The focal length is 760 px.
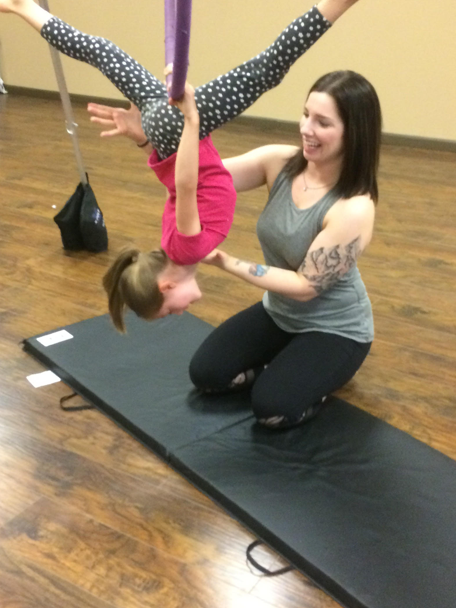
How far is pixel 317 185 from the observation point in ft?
6.82

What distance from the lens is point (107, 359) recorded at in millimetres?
2417

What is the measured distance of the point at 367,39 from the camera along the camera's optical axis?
204 inches

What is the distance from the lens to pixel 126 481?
1947 mm

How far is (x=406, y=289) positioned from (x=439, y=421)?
3.16 feet

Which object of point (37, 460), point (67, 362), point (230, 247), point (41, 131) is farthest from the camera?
point (41, 131)

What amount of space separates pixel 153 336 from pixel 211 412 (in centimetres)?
50

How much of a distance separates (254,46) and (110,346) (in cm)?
383

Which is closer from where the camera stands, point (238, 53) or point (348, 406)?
point (348, 406)

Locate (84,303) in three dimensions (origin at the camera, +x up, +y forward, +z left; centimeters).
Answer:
(0, 289, 55)

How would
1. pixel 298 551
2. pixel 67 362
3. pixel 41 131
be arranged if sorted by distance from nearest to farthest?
pixel 298 551 < pixel 67 362 < pixel 41 131

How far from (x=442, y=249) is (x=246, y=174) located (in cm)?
155

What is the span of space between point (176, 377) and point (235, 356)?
23cm

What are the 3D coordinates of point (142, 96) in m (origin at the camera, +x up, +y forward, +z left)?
(0.57, 2.06, 0.23)

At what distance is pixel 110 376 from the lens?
2.32 m

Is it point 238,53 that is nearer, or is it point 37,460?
point 37,460

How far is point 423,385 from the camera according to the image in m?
2.40

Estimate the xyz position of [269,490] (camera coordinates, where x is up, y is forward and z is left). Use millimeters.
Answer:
(-454, 1842, -100)

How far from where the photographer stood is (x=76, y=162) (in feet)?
14.3

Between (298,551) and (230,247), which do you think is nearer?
(298,551)

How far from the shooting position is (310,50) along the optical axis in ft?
18.0

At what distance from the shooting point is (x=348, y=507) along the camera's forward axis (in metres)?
1.79

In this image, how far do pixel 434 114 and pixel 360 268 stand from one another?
235 centimetres
